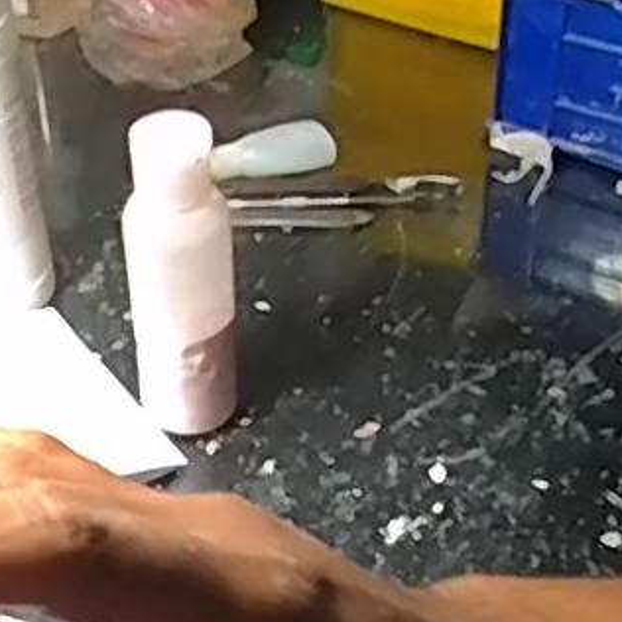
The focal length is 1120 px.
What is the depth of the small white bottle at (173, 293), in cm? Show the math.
Edge pixels: (167, 109), (193, 436)
True size ≈ 11.8 cm
Size in pixels = √((193 - 167)² + (436 - 109)²) = 328 px
Distance from the camera = focal length · true size / size in pixels = 1120 · 11.8 / 328 = 40.3 cm
